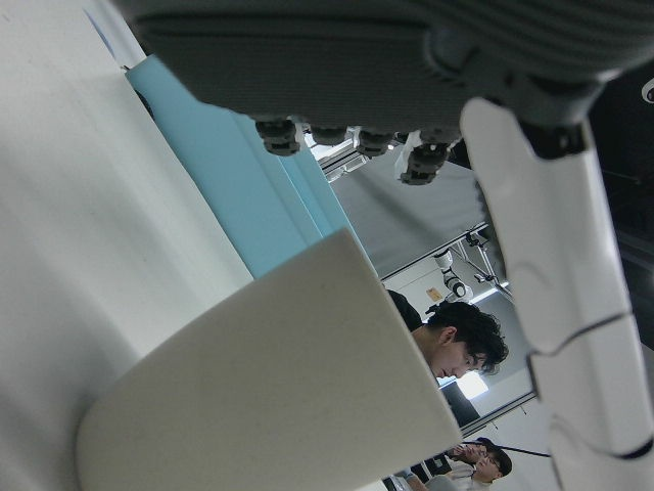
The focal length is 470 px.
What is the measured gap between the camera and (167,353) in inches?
5.76

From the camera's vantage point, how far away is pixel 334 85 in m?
0.080

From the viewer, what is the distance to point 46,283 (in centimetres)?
17.3

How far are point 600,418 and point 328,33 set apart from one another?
76 mm

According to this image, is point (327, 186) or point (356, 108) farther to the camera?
point (327, 186)

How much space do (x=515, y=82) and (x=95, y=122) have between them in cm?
30.0

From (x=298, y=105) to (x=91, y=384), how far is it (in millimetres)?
137

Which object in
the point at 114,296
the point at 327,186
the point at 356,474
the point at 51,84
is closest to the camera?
the point at 356,474

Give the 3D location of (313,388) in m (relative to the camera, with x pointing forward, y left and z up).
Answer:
(0.123, 0.004, -0.038)

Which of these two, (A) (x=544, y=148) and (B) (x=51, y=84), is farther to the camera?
(B) (x=51, y=84)

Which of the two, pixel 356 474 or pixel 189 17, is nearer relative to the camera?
pixel 189 17

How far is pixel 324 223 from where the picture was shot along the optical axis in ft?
1.650

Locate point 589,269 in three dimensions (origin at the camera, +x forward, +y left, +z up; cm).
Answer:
(7.3, -4.0, -0.4)

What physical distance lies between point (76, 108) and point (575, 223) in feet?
0.964

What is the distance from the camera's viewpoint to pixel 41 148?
219 mm

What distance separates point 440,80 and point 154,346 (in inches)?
7.72

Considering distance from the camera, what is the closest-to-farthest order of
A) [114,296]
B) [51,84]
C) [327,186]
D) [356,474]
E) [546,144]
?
[546,144]
[356,474]
[114,296]
[51,84]
[327,186]

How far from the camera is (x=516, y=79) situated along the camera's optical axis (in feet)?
0.219

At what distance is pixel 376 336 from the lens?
122mm

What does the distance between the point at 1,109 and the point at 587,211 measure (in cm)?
23.1

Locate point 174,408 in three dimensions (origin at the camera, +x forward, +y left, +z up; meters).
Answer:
(0.133, 0.044, -0.047)

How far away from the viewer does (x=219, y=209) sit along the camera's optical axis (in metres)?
0.484

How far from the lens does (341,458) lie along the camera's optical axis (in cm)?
12.6
